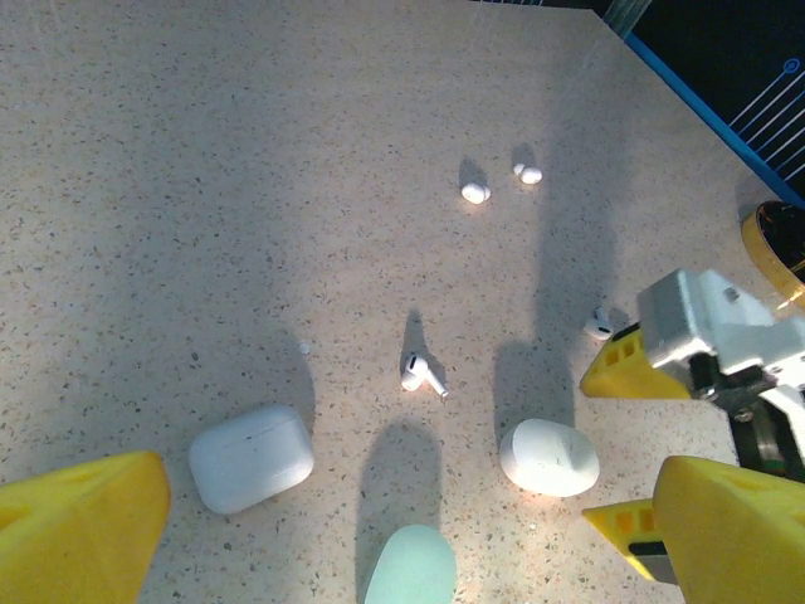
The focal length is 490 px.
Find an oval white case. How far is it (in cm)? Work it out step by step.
Pixel: (550, 458)
Edge pixels: (499, 447), (599, 468)
Apparent span = sqrt((599 - 499)^2 + (468 - 447)^2) = 102 px
True span: about 6.1 cm
Depth = focal length * true span / apparent span = 490 * 6.1 / 102 = 29.3 cm
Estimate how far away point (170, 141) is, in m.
0.366
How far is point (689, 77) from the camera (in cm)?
74.0
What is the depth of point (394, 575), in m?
0.230
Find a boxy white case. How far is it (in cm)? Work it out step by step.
Pixel: (252, 458)
Edge pixels: (195, 483), (307, 431)
Apparent span = sqrt((307 - 195)^2 + (483 - 431)^2) = 123 px
True span: about 5.9 cm
Depth = focal length * true span / apparent span = 490 * 5.9 / 123 = 23.5 cm
